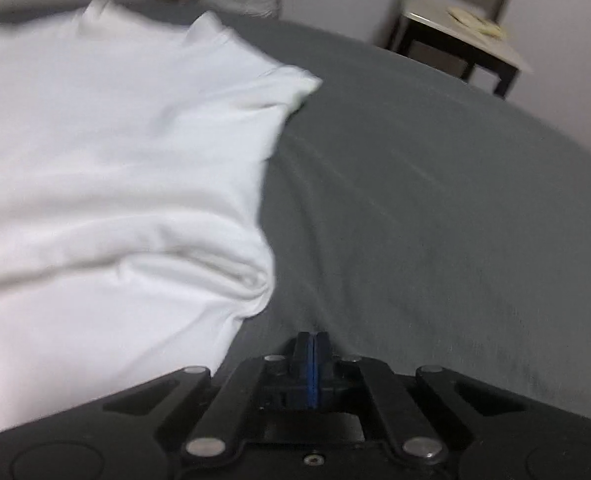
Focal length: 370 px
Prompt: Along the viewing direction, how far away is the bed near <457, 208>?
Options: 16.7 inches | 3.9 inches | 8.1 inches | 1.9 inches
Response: 8.1 inches

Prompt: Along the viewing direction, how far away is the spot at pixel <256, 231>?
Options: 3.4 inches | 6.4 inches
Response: 6.4 inches

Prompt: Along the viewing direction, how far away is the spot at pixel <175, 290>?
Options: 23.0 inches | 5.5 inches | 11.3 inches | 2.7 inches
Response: 5.5 inches

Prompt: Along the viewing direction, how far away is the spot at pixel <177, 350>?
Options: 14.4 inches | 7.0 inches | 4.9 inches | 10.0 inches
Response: 4.9 inches

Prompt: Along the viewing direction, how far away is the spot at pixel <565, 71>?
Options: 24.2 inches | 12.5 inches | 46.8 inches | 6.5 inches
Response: 46.8 inches

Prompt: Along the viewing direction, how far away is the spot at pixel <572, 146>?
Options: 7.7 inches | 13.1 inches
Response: 13.1 inches

